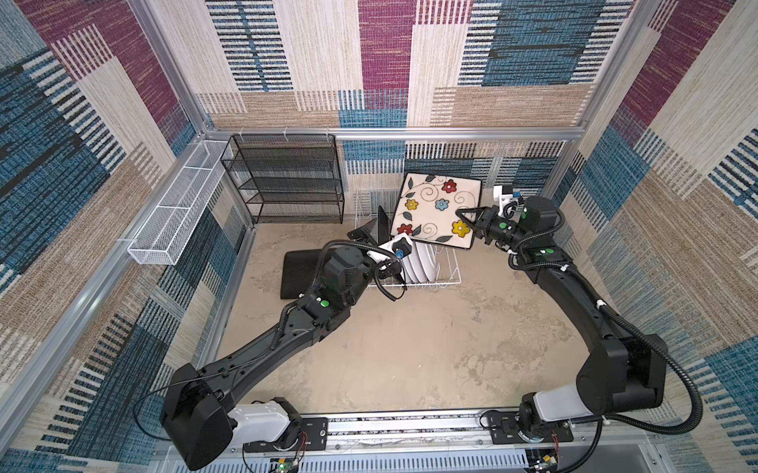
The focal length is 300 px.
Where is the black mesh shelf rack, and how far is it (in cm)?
(286, 178), 111.7 cm
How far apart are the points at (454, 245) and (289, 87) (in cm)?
64.5
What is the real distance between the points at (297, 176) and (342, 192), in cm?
17.5
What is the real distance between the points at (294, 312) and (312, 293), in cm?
5.1
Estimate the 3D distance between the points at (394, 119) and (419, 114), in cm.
7.9
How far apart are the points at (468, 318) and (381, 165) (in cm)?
60.9
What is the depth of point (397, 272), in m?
0.689
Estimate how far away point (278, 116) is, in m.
0.925
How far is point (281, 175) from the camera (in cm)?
111.6
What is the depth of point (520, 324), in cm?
93.4
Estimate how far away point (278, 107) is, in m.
0.903
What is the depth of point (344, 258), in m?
0.542
